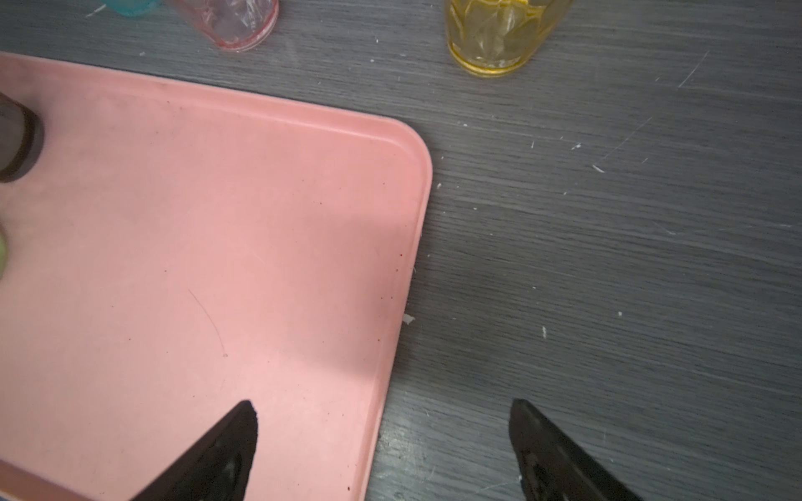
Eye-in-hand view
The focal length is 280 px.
Determine the displacement, expressed in the gripper frame, that brings the fingertips to the tray at (217, 217). Answer: 4.4 in left, 0.8 in up, 4.7 in forward
